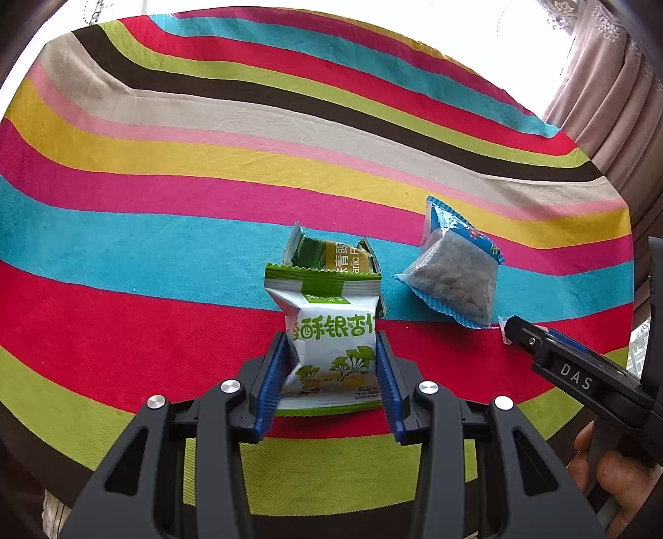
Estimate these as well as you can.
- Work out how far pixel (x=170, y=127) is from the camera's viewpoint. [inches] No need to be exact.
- 7 in
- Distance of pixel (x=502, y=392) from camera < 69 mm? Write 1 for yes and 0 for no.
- 0
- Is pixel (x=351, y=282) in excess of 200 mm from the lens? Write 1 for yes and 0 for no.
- 0
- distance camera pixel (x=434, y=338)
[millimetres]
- 153 mm
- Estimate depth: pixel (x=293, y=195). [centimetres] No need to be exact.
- 19 cm
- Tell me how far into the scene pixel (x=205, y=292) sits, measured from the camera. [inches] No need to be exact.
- 5 in
